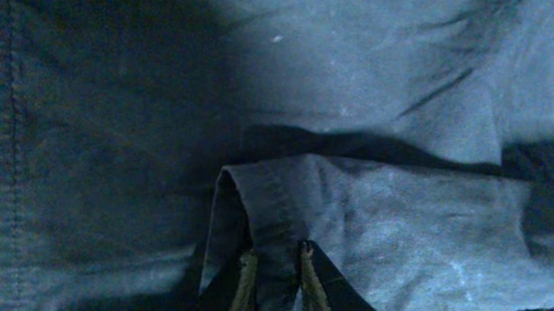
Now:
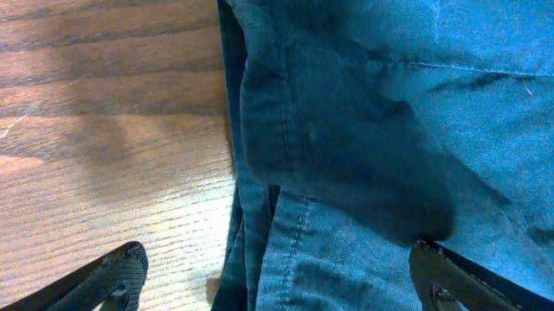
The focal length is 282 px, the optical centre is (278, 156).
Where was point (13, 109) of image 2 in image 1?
out of view
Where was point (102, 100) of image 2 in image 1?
out of view
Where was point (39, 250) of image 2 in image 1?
out of view
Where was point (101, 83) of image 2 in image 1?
out of view
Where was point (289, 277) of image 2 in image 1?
out of view
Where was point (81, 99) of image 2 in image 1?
out of view
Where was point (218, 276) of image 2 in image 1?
out of view
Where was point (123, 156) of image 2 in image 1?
out of view
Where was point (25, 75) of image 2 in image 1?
out of view
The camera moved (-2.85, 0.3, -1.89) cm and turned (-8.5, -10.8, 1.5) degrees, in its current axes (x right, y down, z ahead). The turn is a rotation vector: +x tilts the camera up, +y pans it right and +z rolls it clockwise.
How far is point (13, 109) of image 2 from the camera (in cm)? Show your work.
Match in image 1: out of view, so can't triangulate
Estimated depth ≈ 11.3 cm
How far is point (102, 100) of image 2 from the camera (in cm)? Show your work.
Match in image 1: out of view, so can't triangulate
Estimated depth ≈ 11.6 cm
